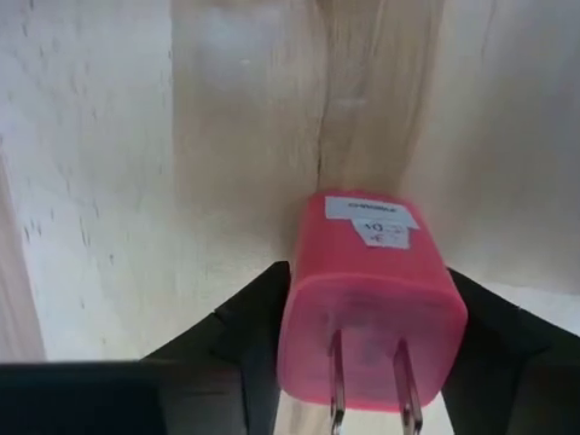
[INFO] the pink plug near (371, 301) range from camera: 7 centimetres.
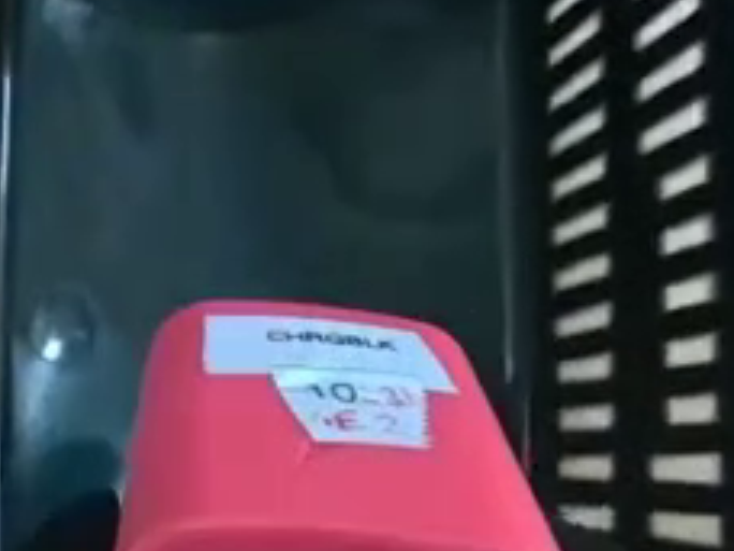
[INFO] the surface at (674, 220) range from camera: 14 centimetres.
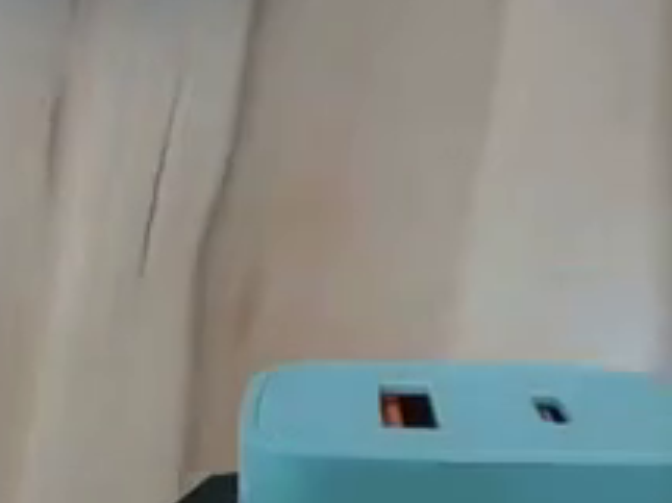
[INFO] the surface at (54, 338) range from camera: 23 centimetres.
